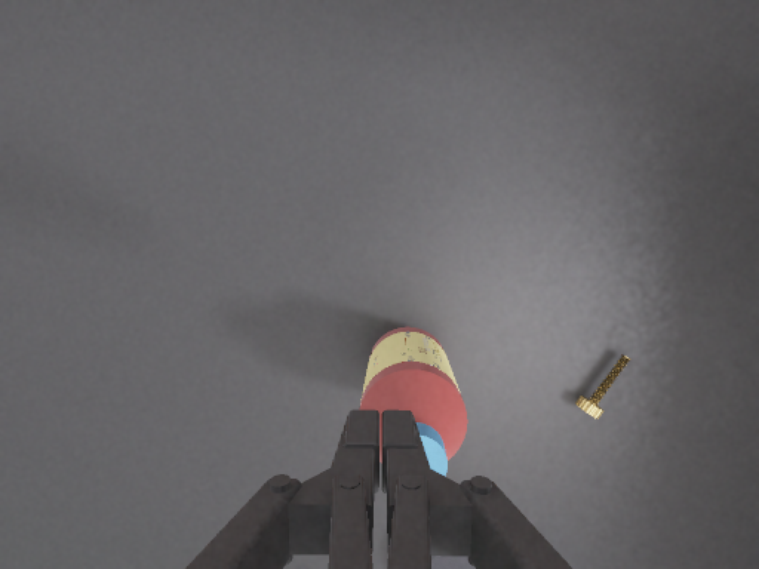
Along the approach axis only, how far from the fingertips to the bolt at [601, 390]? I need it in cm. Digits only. 19.2
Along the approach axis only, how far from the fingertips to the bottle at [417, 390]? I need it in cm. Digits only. 9.6
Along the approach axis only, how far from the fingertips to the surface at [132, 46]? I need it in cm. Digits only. 21.6
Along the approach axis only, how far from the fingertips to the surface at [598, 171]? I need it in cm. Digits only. 20.4
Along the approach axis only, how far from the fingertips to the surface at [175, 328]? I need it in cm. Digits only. 21.5
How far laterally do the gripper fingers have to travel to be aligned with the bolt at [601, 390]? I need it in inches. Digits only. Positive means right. +6.7
